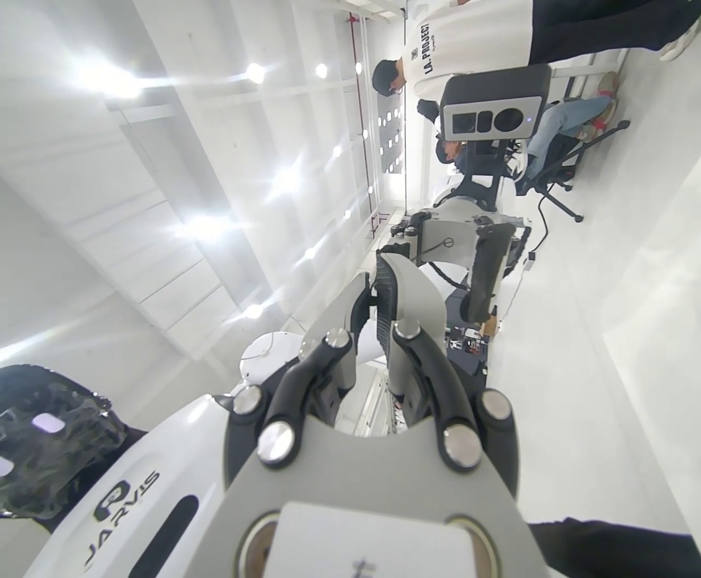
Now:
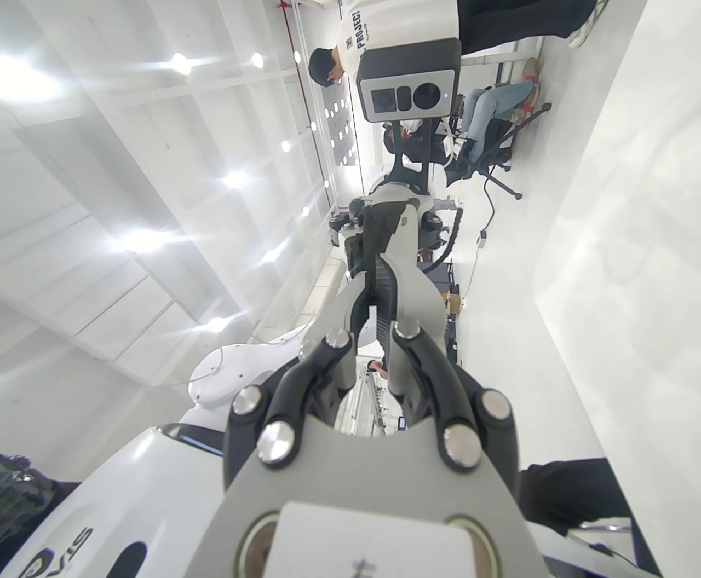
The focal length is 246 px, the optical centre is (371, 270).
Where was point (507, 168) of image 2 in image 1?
[568, 188]
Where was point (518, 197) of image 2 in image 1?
[578, 219]
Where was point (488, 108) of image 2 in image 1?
[554, 123]
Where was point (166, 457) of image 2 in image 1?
[220, 423]
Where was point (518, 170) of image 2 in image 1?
[582, 190]
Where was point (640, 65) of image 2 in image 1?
out of view
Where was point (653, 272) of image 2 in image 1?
out of view
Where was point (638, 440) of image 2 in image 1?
out of view
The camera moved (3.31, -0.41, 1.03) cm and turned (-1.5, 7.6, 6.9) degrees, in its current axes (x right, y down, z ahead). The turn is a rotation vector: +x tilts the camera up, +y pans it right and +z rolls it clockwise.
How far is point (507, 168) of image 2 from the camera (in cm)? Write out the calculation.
Match in image 1: (568, 188)
Lens distortion: small
Corrected for the turn = (568, 188) rotated by (1.5, -7.6, -6.9) degrees = (511, 169)
Disparity in x = 511 - 507 = 4 px, too small to triangulate
Estimated depth ≈ 241.5 cm
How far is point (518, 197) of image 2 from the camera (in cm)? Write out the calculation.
Match in image 1: (578, 219)
Lens distortion: small
Corrected for the turn = (578, 219) rotated by (1.5, -7.6, -6.9) degrees = (522, 197)
Disparity in x = 522 - 518 = 4 px, too small to triangulate
Estimated depth ≈ 217.5 cm
